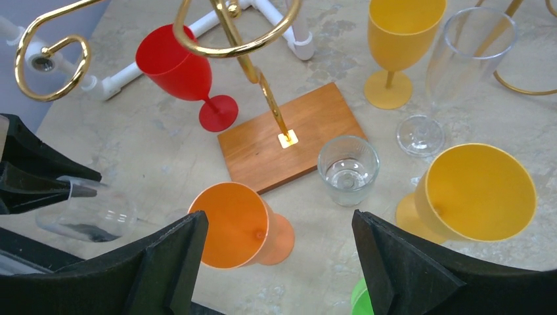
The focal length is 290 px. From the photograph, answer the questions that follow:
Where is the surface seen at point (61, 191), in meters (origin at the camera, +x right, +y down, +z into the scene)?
(-0.233, 0.032, 0.295)

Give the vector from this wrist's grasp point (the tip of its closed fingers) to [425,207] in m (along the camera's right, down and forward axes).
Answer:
(0.128, 0.015, 0.105)

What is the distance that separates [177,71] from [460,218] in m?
0.37

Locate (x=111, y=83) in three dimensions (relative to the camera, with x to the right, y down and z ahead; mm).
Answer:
(-340, -153, 556)

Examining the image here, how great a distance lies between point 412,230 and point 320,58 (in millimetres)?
321

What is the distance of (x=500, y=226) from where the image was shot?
23.9 centimetres

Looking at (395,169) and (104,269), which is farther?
(395,169)

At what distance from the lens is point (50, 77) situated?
0.62m

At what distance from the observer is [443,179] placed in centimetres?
29.1

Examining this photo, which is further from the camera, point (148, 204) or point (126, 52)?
point (126, 52)

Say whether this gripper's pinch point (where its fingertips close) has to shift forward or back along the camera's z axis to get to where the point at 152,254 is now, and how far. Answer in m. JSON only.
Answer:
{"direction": "back", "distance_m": 0.061}

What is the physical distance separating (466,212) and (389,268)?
0.25 m

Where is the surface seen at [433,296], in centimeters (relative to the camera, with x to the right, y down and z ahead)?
(3.8, 3.5, 7.2)

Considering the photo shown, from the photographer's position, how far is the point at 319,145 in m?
0.43

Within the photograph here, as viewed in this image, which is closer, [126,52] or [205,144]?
[205,144]

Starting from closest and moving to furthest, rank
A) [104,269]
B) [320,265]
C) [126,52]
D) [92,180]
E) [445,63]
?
[104,269] → [445,63] → [92,180] → [320,265] → [126,52]

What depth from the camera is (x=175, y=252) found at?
106 mm

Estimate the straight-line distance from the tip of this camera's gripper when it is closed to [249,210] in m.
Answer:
0.19

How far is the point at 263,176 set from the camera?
0.43 m

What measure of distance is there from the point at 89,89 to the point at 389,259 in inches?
24.43

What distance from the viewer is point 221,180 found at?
46.7cm

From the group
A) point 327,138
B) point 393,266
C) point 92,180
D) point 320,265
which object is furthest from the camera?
point 327,138

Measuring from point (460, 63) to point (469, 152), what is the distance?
0.257 ft

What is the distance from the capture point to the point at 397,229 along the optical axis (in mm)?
112

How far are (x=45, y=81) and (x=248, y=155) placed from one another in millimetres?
514

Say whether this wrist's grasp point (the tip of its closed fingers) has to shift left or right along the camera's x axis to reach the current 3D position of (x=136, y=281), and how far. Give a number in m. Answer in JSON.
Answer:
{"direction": "left", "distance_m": 0.039}

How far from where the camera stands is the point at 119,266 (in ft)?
0.24
